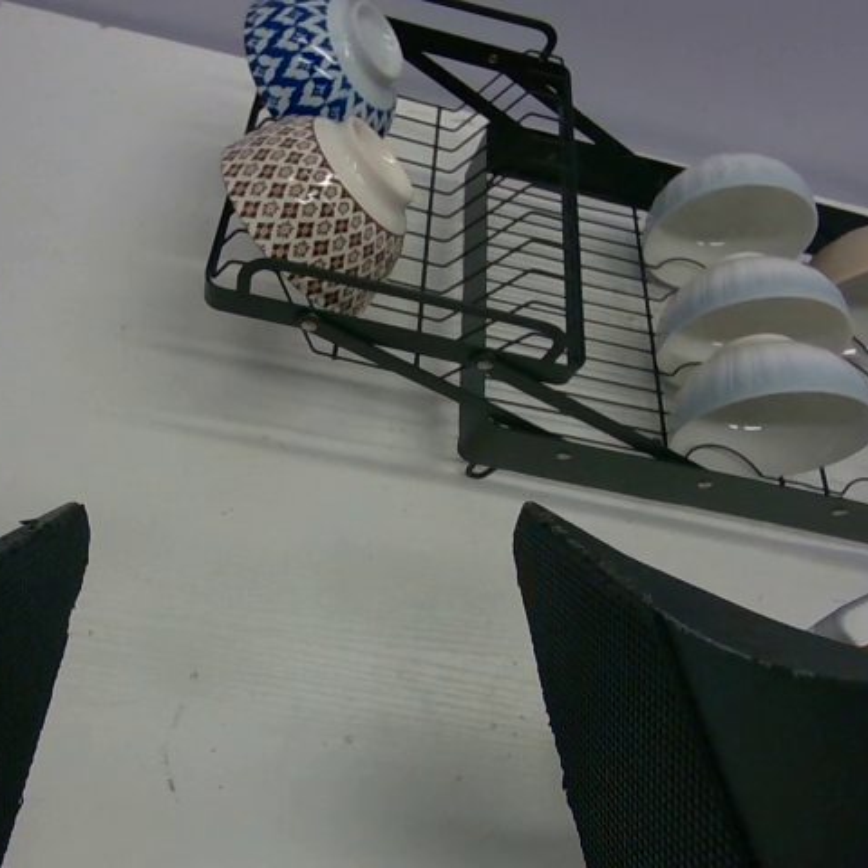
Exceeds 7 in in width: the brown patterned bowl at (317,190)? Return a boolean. False
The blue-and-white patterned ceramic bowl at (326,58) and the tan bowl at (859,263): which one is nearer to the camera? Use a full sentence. Between the blue-and-white patterned ceramic bowl at (326,58) and the tan bowl at (859,263), the one that comes first in depth is the blue-and-white patterned ceramic bowl.
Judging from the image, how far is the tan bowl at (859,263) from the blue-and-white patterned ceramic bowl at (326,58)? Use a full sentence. The distance of the tan bowl at (859,263) from the blue-and-white patterned ceramic bowl at (326,58) is about 16.2 in.
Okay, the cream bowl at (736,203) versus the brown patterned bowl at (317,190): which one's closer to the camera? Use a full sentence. Between the cream bowl at (736,203) and the brown patterned bowl at (317,190), the lens is nearest to the brown patterned bowl.
